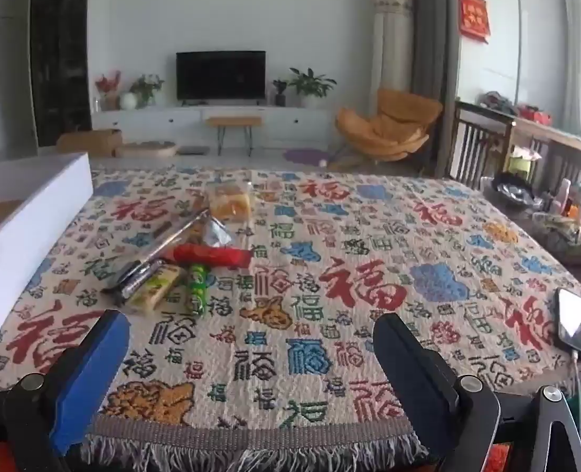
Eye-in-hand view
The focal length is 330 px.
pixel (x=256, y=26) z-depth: 259 cm
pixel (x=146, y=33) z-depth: 249 cm
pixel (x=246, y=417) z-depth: 25 cm
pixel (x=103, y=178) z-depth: 73 cm
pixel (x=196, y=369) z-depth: 29 cm
